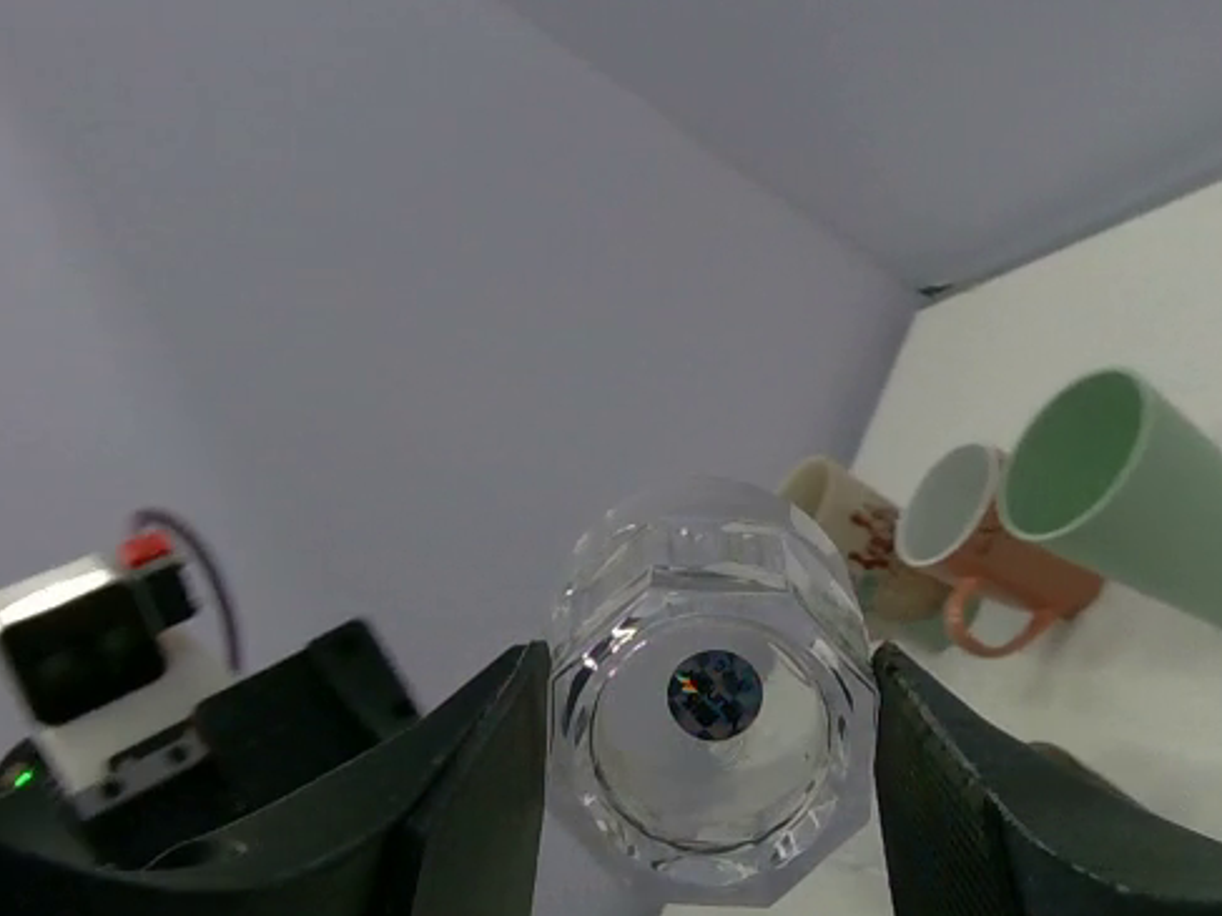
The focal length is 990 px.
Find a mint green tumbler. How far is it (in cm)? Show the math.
Position in the image: (1203, 520)
Edges: (1132, 586), (1201, 432)
Apparent size = √((1201 − 1132)² + (586 − 432)²) = 169 px
Real size ≈ 7.3 cm
Distance from the camera = focal length × real size / apparent size = 990 × 7.3 / 169 = 42.8 cm
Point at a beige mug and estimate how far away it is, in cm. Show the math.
Position in the image: (851, 510)
Edges: (809, 460), (923, 619)
Apparent size = √((923 − 809)² + (619 − 460)²) = 196 px
Real size ≈ 12.8 cm
Distance from the camera = focal length × real size / apparent size = 990 × 12.8 / 196 = 64.7 cm
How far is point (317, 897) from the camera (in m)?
0.060
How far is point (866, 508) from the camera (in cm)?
62.9
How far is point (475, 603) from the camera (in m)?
0.850
